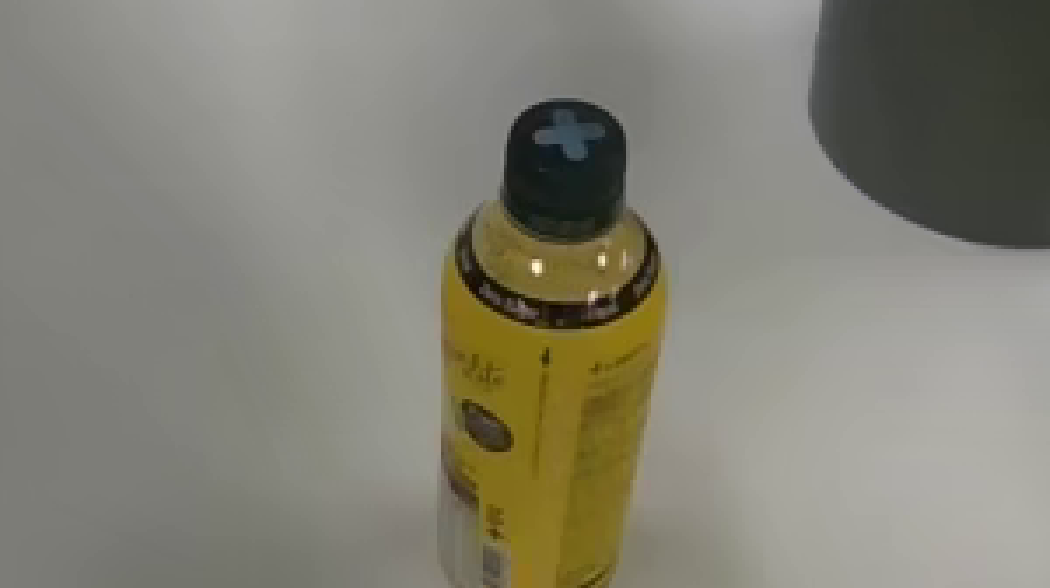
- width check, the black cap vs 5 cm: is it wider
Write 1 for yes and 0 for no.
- 0
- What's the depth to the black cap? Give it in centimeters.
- about 33.7 cm
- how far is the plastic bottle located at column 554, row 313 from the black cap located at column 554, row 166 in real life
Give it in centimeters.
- about 4.2 cm
